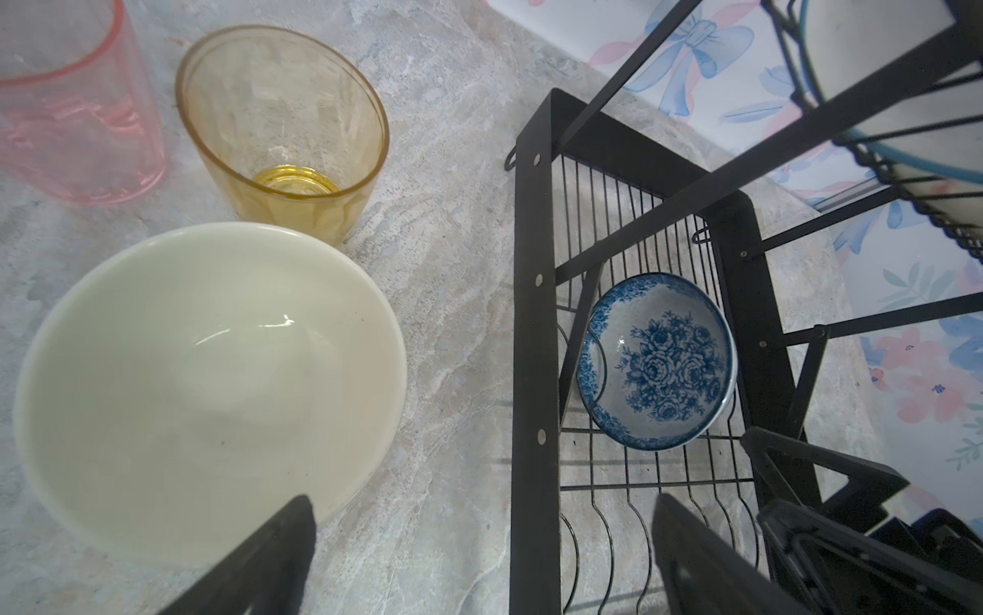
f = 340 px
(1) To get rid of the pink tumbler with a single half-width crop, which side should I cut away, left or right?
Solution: left
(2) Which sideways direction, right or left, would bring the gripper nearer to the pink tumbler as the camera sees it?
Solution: left
